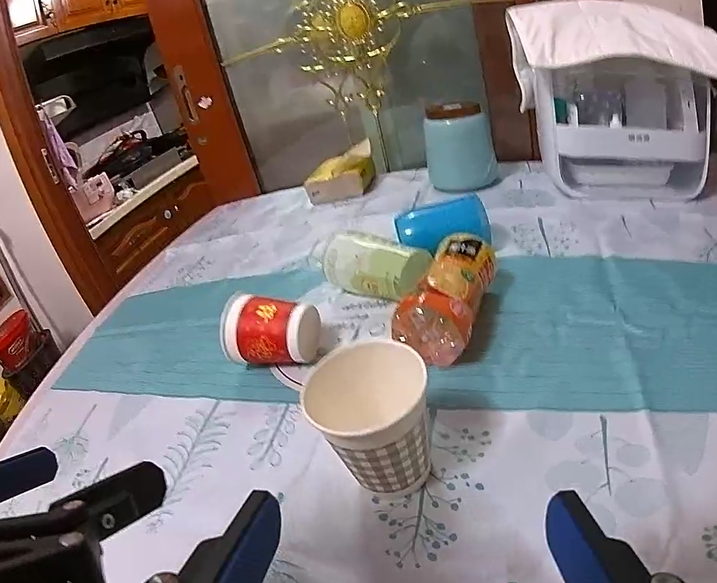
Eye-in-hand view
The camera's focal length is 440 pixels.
Between the spot at column 670, row 511 and the spot at column 332, row 274, the one lying at greater depth is the spot at column 332, row 274.
The estimated depth of the spot at column 688, row 139 from the camera is 44.8 cm.
Measured from the camera, the closer of the spot at column 131, row 269 and the spot at column 249, row 353 is the spot at column 249, row 353.
The distance from the camera to the spot at column 405, row 129 is 83.9 cm.
The depth at the spot at column 714, row 494 is 18.1 cm.
